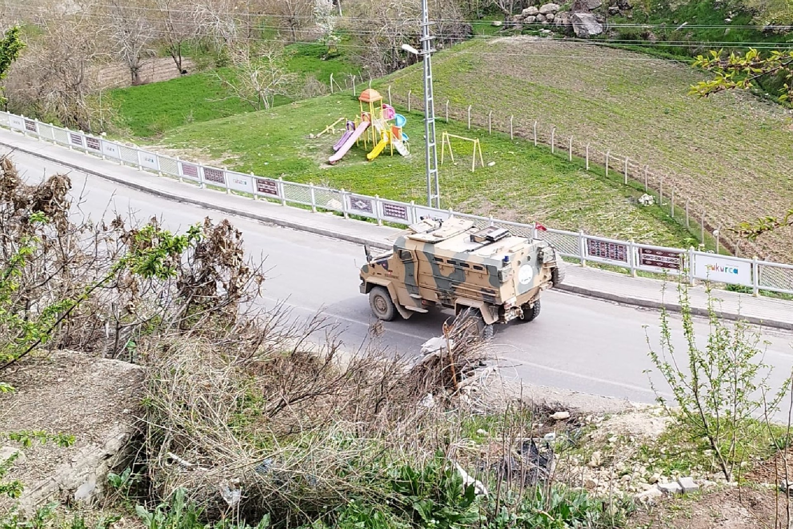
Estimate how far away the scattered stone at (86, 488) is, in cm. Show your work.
Edge pixels: (94, 473), (84, 501)
True span ≈ 31.3 cm
Apparent span = √((94 - 84)² + (501 - 473)²) = 30 px
Focal length ≈ 840 px
Distance = focal length × true span / apparent span = 840 × 31.3 / 30 = 876.4 cm
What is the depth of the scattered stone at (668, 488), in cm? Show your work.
Edge pixels: (658, 488), (681, 487)
True span ≈ 26.4 cm
Apparent span = √((681 - 658)² + (488 - 487)²) = 23 px
Distance = focal length × true span / apparent span = 840 × 26.4 / 23 = 964.2 cm
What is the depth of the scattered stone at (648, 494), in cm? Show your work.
Edge pixels: (635, 502), (661, 491)
True span ≈ 31.4 cm
Apparent span = √((661 - 635)² + (502 - 491)²) = 28 px
Distance = focal length × true span / apparent span = 840 × 31.4 / 28 = 942.0 cm
